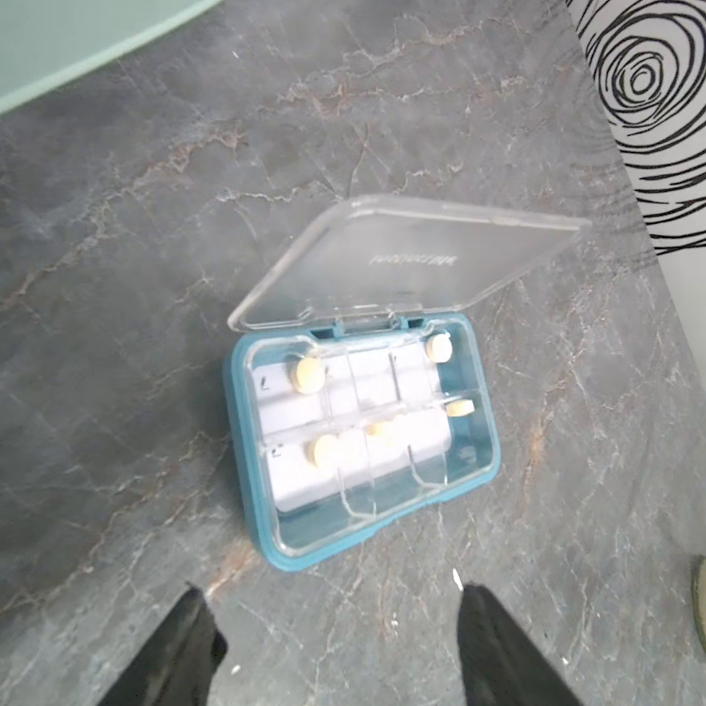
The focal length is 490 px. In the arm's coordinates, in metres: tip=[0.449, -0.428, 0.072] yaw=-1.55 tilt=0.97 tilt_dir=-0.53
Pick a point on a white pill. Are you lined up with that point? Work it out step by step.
White pill: at (438, 344)
Where the gripper would land if lowered vertically: (209, 568)
Offset right in the image ≈ 0.082 m
Offset up in the image ≈ 0.072 m
Image right, in the arm's axes = (cos(yaw), sin(yaw)) = (cos(-1.55), sin(-1.55)) = (0.021, -1.000)
Image up, in the arm's axes = (-sin(yaw), cos(yaw)) = (1.000, 0.021)
Move = offset right × image right + offset up × image up = 0.082 × (0.021, -1.000) + 0.072 × (1.000, 0.021) = (0.074, -0.080) m
New position = tip + move = (0.449, -0.428) + (0.074, -0.080) = (0.523, -0.508) m
Length of the move = √(0.074² + (-0.080)²) = 0.109 m
Lined up (within 0.02 m)? 0.109 ≥ 0.02, so no
